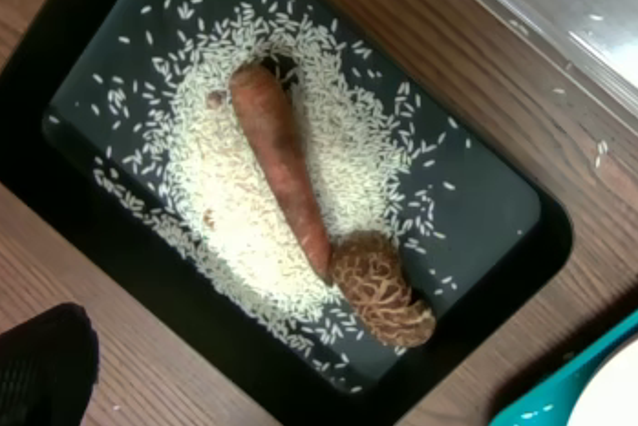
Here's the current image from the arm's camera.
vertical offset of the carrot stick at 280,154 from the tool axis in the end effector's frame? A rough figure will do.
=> 7 centimeters down
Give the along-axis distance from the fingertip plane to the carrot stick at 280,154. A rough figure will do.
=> 19 centimeters
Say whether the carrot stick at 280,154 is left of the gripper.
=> yes
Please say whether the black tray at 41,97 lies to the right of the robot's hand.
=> no
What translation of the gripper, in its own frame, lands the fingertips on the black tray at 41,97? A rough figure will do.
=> 19 centimeters left; 6 centimeters down; 23 centimeters forward
